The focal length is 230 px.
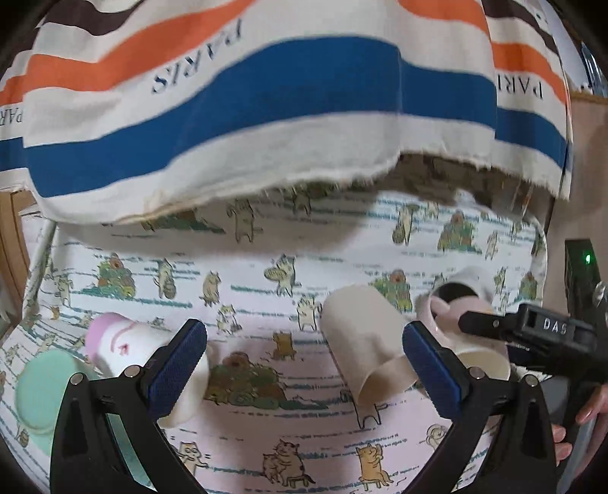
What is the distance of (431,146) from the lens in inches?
8.36

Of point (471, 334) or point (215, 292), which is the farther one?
point (215, 292)

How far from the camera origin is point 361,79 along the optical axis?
124 mm

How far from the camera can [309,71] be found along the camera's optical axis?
0.12 metres

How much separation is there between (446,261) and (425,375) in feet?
0.93

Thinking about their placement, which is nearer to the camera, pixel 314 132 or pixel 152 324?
pixel 314 132

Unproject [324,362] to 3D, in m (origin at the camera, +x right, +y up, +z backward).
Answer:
(0.022, -0.111, -0.221)

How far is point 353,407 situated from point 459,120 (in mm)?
307

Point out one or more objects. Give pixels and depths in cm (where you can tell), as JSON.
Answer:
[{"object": "beige cup", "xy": [364, 346], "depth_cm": 16.9}, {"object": "pink mug", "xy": [449, 307], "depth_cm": 19.7}, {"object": "mint green cup", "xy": [41, 387]}, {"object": "cat-print cloth", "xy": [266, 436], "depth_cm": 14.1}, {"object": "green light", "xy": [588, 259]}]

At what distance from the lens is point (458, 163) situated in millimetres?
406

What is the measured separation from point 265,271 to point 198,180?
15.1cm

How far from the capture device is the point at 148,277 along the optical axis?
262 mm

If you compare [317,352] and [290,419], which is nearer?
[290,419]

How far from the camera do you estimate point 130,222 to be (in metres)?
0.17

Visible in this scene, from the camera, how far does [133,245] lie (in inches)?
9.72

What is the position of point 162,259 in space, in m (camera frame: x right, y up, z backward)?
(-0.179, -0.007, -0.261)

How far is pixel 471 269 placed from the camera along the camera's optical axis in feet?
0.89

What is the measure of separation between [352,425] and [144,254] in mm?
303
